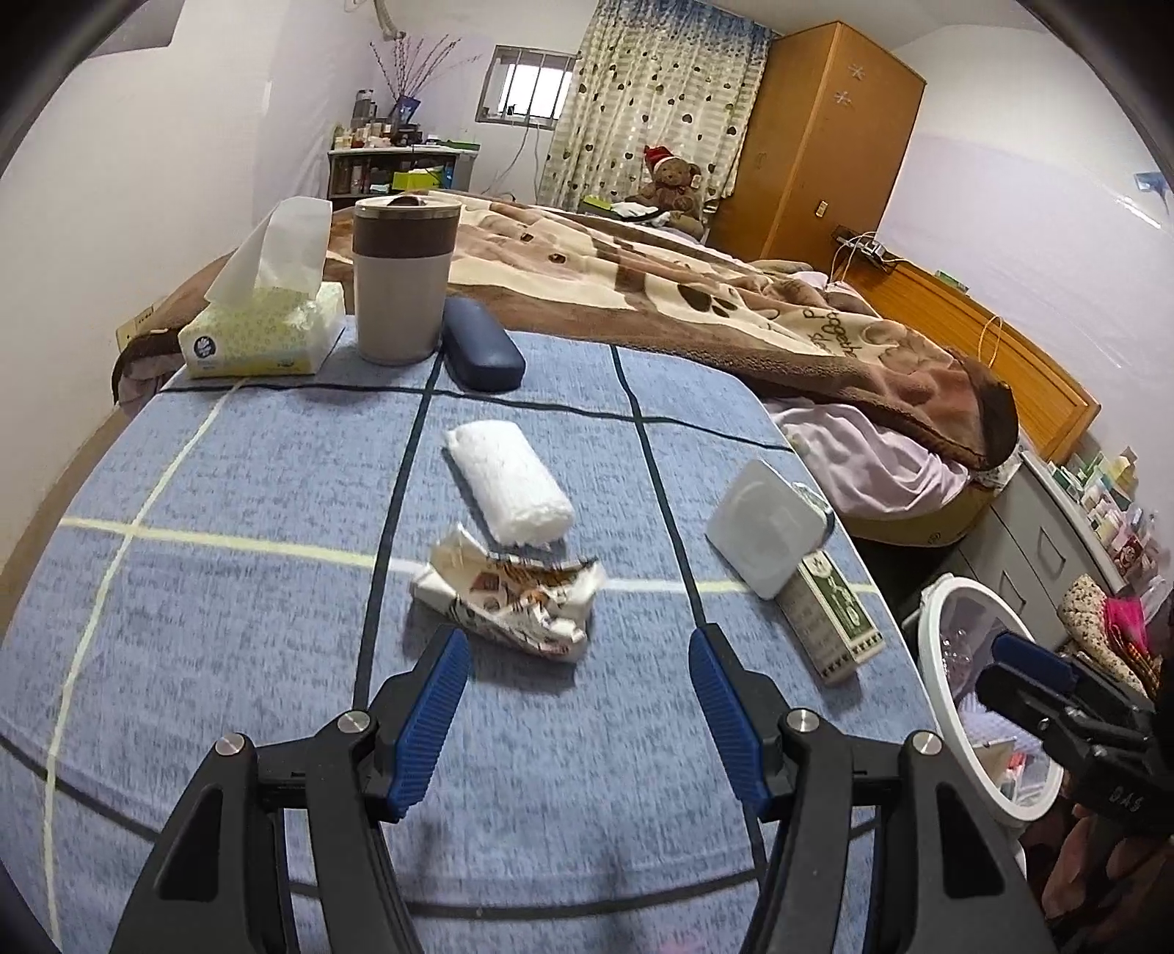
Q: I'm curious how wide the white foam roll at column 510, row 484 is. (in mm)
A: 44 millimeters
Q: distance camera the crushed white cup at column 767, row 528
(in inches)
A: 9.4 inches
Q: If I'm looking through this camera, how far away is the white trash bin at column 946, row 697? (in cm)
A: 21.1 centimeters
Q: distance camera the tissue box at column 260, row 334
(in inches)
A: 10.4 inches
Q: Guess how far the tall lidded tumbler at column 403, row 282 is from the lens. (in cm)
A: 29.4 centimeters
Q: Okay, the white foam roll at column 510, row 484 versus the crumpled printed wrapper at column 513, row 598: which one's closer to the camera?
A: The crumpled printed wrapper
